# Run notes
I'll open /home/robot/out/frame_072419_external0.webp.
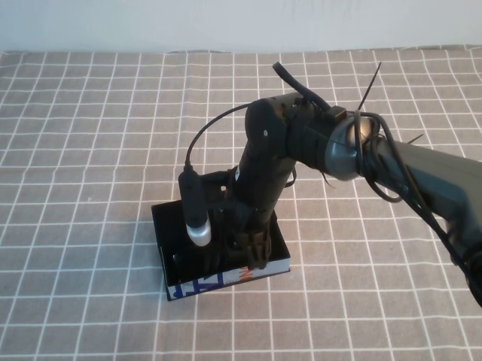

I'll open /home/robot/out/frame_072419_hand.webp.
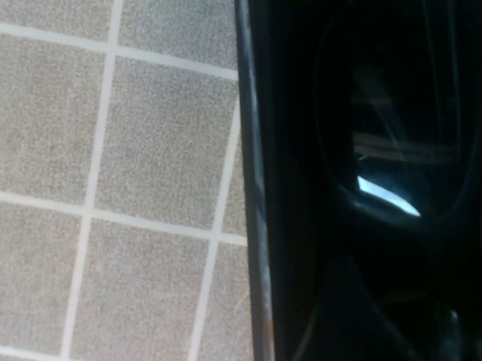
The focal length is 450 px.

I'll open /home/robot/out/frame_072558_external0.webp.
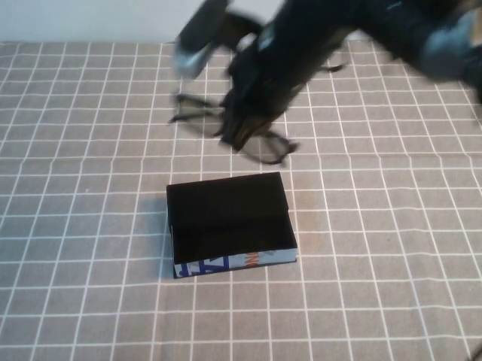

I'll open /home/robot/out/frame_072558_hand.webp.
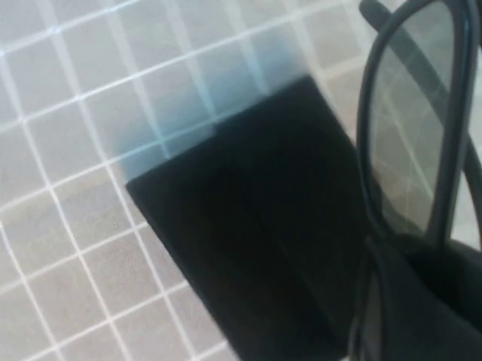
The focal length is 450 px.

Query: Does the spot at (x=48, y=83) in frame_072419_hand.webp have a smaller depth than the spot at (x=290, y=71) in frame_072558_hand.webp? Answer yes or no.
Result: yes
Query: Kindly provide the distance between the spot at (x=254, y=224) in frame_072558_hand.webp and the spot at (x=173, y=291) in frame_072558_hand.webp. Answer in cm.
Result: 7.2cm
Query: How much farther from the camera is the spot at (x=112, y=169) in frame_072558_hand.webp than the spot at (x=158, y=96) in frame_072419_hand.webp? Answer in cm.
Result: 17.6cm
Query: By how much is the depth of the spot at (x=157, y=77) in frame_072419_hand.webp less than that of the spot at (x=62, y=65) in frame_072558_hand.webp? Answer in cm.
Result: 17.9cm
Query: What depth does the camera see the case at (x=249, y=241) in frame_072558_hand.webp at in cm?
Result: 30.2cm
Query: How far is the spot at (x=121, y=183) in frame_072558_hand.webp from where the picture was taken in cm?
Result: 31.1cm
